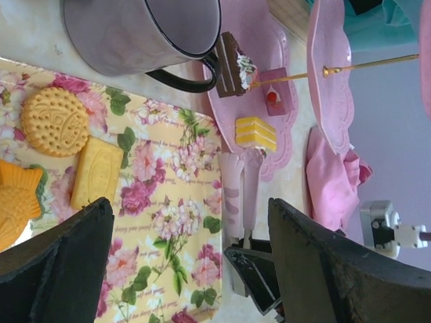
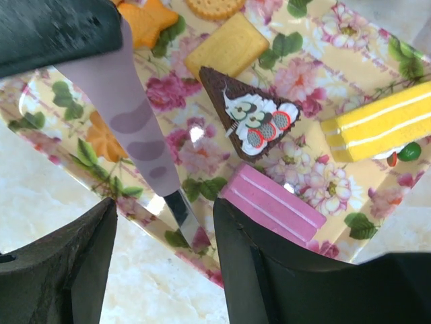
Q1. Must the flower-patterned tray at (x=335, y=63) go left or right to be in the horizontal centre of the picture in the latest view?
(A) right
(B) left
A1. B

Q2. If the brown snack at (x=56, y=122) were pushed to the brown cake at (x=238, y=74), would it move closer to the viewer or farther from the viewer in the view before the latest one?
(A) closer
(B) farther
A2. B

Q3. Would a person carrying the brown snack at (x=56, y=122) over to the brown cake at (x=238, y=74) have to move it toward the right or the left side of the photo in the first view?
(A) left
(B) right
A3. B

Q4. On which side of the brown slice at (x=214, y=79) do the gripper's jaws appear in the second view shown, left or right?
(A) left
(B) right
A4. A

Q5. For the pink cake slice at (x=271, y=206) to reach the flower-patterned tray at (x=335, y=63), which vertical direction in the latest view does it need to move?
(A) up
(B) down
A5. A

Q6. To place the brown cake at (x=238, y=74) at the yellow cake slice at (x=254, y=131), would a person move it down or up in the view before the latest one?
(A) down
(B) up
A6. A

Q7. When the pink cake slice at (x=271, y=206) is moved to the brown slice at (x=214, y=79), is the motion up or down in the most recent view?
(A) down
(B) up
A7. B

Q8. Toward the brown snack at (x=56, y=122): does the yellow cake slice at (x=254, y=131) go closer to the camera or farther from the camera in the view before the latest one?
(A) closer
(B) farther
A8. A

